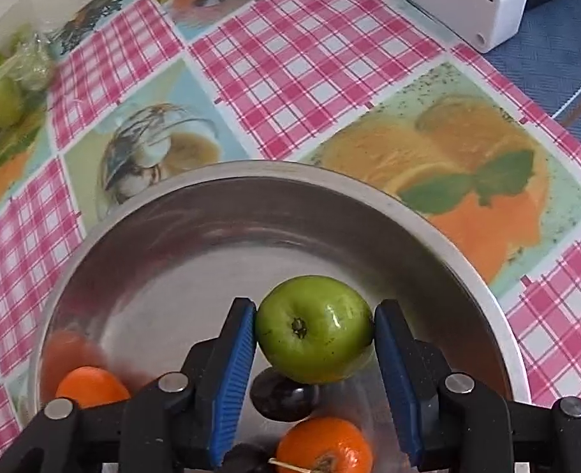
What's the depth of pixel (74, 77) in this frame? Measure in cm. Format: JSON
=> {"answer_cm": 28.6}
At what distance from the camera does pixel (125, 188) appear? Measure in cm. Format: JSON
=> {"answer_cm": 22.6}
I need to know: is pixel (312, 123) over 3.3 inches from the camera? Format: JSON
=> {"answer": true}
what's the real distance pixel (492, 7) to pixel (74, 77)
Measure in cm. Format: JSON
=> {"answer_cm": 32.2}
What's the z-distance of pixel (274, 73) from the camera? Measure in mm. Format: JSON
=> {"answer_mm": 221}
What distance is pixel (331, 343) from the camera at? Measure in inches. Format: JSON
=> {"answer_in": 4.3}
